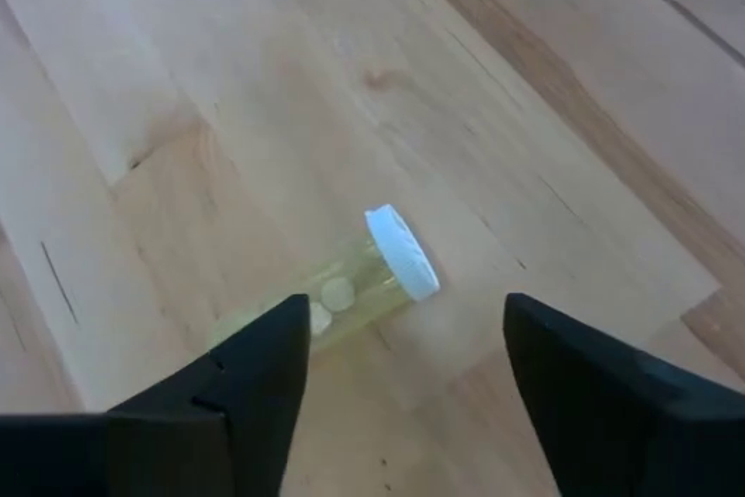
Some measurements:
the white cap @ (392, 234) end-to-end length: 28 mm
